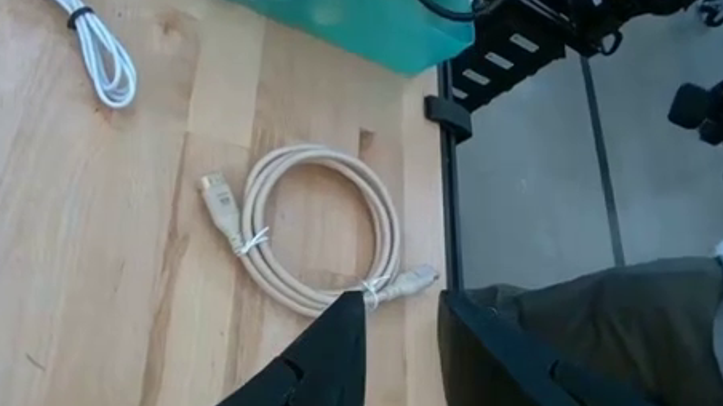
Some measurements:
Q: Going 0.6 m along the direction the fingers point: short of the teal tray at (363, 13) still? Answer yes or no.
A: No
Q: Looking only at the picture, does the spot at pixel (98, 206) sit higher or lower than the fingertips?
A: Higher
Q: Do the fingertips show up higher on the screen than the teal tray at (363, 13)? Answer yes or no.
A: No
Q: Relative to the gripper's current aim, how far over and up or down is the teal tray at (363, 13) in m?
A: 0.001 m to the left / 0.068 m up
